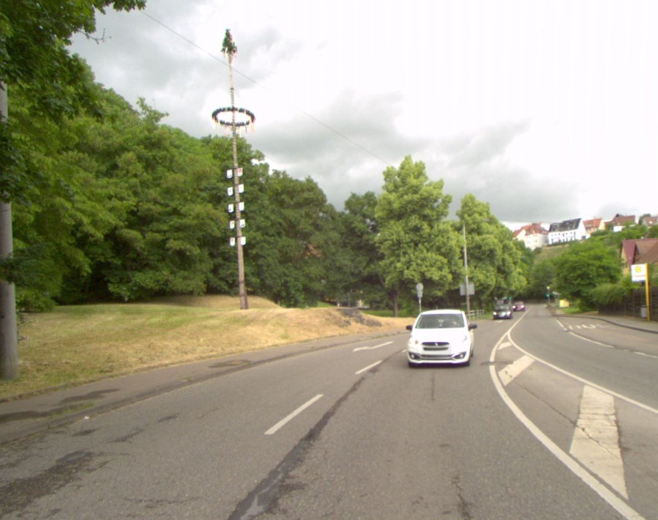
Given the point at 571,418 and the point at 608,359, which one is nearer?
the point at 571,418

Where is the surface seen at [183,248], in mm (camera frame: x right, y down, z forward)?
(-10784, -759, 39444)

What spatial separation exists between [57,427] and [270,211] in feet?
142

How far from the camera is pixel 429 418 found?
284 inches

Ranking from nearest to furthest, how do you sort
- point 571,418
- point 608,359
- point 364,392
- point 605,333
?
point 571,418, point 364,392, point 608,359, point 605,333

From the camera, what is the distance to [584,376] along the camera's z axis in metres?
10.4

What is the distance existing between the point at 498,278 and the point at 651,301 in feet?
124

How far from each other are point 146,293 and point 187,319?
1467 centimetres

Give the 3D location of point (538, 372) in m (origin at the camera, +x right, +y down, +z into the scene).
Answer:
(5.06, 2.69, 11.22)

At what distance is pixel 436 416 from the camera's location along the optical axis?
24.0ft

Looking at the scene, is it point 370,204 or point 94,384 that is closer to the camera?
point 94,384

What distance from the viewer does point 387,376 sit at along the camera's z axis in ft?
38.9

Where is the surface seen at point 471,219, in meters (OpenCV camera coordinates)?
(17.66, -4.88, 59.49)

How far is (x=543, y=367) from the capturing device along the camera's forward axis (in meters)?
11.9

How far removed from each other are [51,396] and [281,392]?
4.49m

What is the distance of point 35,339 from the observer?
58.4 feet

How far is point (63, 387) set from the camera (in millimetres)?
10979

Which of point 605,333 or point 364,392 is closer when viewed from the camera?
point 364,392

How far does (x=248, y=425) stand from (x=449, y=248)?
37490 mm

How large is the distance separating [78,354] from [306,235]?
5506cm

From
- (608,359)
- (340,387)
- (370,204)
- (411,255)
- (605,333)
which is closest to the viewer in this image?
(340,387)

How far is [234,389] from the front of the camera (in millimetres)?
10997

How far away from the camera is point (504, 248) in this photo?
198 feet
